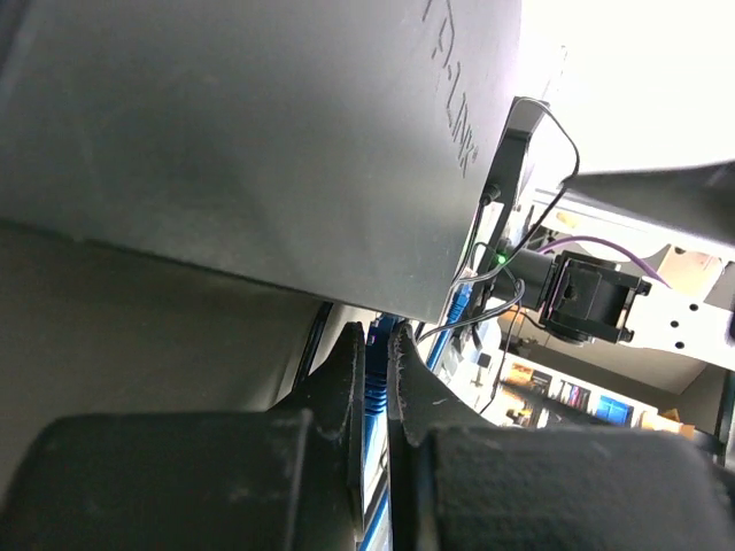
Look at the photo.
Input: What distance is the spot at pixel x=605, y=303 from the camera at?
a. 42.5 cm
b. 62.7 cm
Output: a
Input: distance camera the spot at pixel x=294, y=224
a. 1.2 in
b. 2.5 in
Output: b
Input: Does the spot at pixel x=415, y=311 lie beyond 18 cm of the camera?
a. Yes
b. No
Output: b
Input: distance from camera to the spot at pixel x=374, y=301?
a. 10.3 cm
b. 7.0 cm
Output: a
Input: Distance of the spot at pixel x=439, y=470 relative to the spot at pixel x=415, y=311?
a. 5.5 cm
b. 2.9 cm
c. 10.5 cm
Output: c
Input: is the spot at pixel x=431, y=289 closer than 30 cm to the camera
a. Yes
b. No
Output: a
